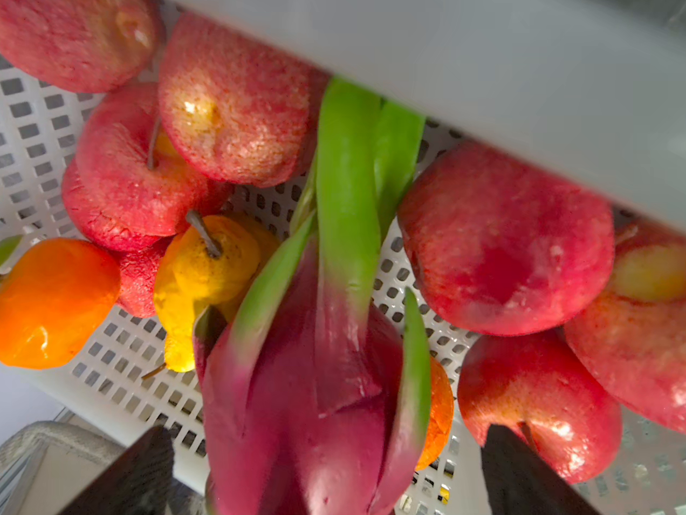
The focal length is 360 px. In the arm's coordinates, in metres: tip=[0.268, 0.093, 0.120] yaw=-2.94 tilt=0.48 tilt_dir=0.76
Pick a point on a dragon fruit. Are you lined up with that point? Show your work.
Dragon fruit: pixel (309, 431)
Spot straight below the gripper: (345, 386)
Error right in the picture ≈ -0.006 m
Error up in the picture ≈ -0.008 m
Picture right, in the arm's axes = (cos(yaw), sin(yaw)) = (cos(-2.94), sin(-2.94)) = (-0.980, -0.200)
Picture up, in the arm's axes = (-sin(yaw), cos(yaw)) = (0.200, -0.980)
Move = error right × picture right + error up × picture up = -0.006 × (-0.980, -0.200) + (-0.008) × (0.200, -0.980) = (0.004, 0.009) m
Target = tip + move = (0.268, 0.093) + (0.004, 0.009) = (0.272, 0.102) m
Distance to move = √(0.004² + 0.009²) = 0.010 m
Lined up (within 0.02 m)? 0.010 < 0.02, so yes
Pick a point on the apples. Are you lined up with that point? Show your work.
Apples: pixel (505, 239)
Spot straight below the gripper: (345, 386)
Error right in the picture ≈ 0.030 m
Error up in the picture ≈ 0.039 m
Picture right, in the arm's axes = (cos(yaw), sin(yaw)) = (cos(-2.94), sin(-2.94)) = (-0.980, -0.200)
Picture up, in the arm's axes = (-sin(yaw), cos(yaw)) = (0.200, -0.980)
Move = error right × picture right + error up × picture up = 0.030 × (-0.980, -0.200) + 0.039 × (0.200, -0.980) = (-0.022, -0.044) m
Target = tip + move = (0.268, 0.093) + (-0.022, -0.044) = (0.246, 0.049) m
Distance to move = √((-0.022)² + (-0.044)²) = 0.049 m
Lined up (within 0.02 m)? 0.049 ≥ 0.02, so no
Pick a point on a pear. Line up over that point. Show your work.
Pear: pixel (203, 267)
Spot straight below the gripper: (345, 386)
Error right in the picture ≈ -0.065 m
Error up in the picture ≈ 0.001 m
Picture right, in the arm's axes = (cos(yaw), sin(yaw)) = (cos(-2.94), sin(-2.94)) = (-0.980, -0.200)
Picture up, in the arm's axes = (-sin(yaw), cos(yaw)) = (0.200, -0.980)
Move = error right × picture right + error up × picture up = -0.065 × (-0.980, -0.200) + 0.001 × (0.200, -0.980) = (0.064, 0.012) m
Target = tip + move = (0.268, 0.093) + (0.064, 0.012) = (0.332, 0.105) m
Distance to move = √(0.064² + 0.012²) = 0.065 m
Lined up to begin with (within 0.02 m)? 0.065 ≥ 0.02, so no
